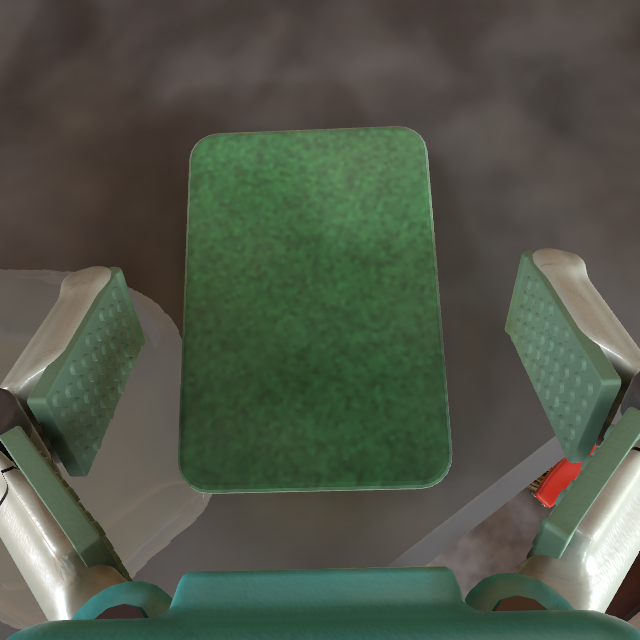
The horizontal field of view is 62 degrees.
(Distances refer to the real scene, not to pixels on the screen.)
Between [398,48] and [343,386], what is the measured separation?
0.423 ft

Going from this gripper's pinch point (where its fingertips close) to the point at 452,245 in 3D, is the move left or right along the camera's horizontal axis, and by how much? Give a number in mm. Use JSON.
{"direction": "right", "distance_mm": 42}

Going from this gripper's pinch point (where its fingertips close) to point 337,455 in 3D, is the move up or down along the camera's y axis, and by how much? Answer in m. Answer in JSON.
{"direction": "down", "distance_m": 0.038}

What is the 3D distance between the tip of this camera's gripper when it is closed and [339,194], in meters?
0.028

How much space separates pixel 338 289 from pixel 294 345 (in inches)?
0.71

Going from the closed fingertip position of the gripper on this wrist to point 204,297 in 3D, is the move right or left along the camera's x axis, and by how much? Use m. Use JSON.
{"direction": "left", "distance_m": 0.030}

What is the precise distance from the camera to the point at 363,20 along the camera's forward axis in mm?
191

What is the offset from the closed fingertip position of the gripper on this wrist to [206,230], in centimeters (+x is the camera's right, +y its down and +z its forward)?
(-3.0, -1.7, 0.2)

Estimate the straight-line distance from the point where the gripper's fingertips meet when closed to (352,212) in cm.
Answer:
2.3

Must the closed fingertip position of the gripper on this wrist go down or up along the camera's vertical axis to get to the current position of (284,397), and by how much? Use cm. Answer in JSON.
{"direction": "down", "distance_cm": 2.5}

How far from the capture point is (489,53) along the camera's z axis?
0.186 meters

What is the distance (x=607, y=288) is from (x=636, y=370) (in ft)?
0.254

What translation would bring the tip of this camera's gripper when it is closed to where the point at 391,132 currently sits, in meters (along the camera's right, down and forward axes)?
(0.019, -0.045, 0.007)

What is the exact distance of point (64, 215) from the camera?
0.577 feet

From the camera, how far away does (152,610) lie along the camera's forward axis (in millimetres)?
66

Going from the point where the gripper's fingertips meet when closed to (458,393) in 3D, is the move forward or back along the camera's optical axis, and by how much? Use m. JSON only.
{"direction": "forward", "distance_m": 0.021}

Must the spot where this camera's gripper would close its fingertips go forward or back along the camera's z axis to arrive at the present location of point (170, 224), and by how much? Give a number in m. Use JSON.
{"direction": "forward", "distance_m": 0.038}

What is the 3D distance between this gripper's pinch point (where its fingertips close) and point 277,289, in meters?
0.012

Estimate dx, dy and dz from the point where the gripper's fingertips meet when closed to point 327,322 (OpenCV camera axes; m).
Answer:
(0.001, 0.007, -0.005)

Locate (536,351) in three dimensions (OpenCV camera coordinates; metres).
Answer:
(0.049, 0.007, 0.120)
